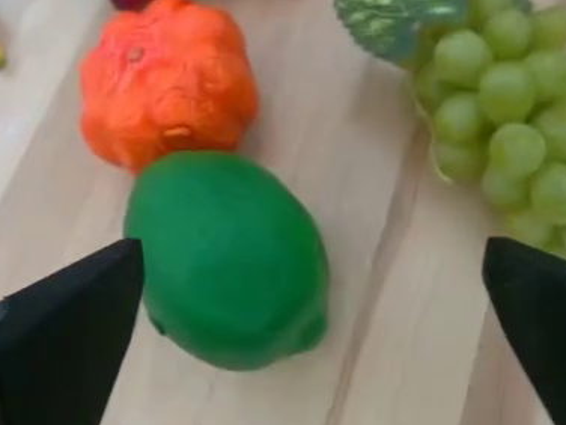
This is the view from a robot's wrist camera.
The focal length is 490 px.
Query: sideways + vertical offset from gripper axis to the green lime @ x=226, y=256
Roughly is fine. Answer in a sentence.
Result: Aligning the claw with the green lime @ x=226, y=256 in the gripper's frame takes 2 cm to the left and 2 cm down.
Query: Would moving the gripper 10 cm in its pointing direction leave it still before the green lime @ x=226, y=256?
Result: No.
